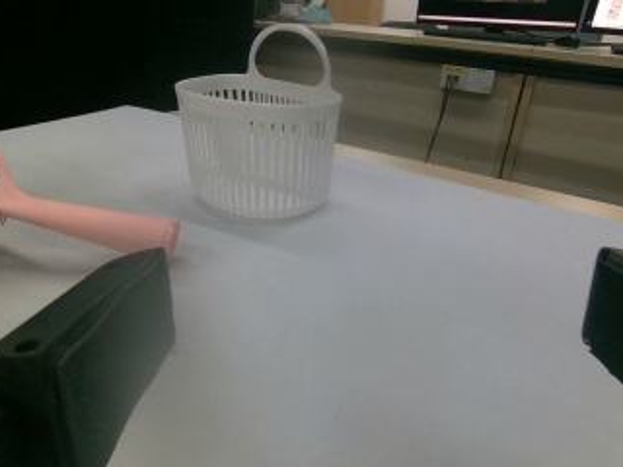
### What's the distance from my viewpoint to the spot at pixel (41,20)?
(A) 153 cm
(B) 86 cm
B

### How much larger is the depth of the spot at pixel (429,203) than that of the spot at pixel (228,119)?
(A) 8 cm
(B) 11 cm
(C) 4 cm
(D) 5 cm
A

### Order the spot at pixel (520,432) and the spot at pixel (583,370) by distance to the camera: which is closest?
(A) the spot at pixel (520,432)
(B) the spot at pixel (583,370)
A

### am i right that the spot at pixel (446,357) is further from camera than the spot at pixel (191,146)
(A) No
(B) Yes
A

